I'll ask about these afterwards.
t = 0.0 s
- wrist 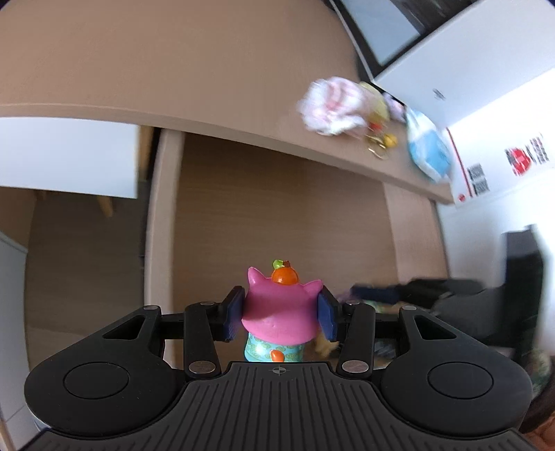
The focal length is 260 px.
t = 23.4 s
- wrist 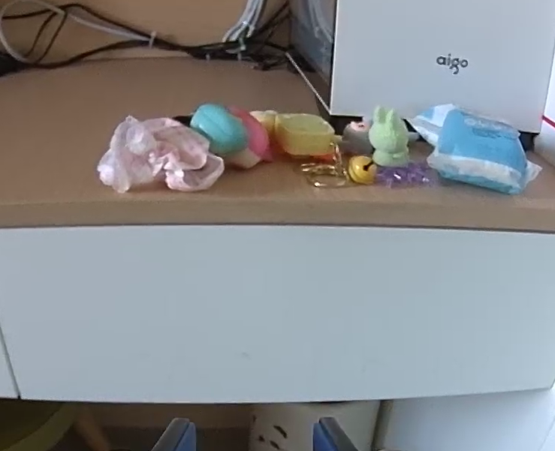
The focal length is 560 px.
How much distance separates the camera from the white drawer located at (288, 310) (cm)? 37.2 cm
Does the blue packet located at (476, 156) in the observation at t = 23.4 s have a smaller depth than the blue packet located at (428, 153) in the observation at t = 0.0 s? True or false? False
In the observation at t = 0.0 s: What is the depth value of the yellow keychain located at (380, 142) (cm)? 26.9 cm
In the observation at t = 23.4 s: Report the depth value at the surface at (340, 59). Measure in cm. 43.4 cm
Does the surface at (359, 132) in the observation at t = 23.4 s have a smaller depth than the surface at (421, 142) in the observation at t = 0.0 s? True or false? False
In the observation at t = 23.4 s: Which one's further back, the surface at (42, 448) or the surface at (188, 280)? The surface at (42, 448)
